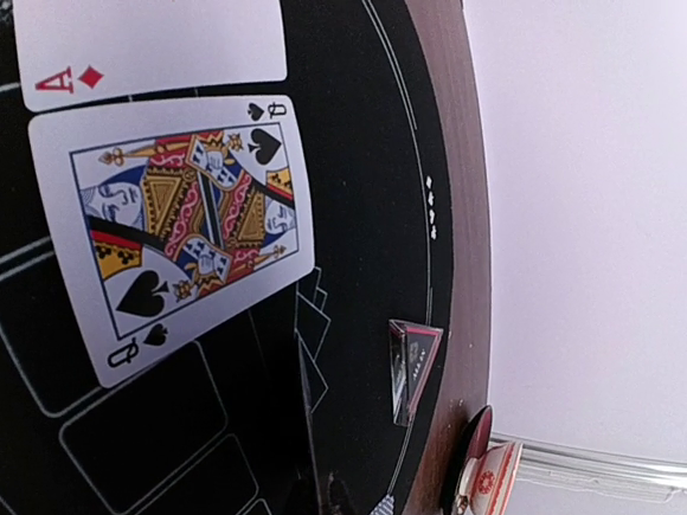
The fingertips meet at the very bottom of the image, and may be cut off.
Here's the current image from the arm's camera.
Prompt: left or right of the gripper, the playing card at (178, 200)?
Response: Left

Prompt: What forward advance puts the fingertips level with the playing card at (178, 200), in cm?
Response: Around 3.2 cm

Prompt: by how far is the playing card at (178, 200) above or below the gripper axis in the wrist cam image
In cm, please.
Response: 6.7 cm up

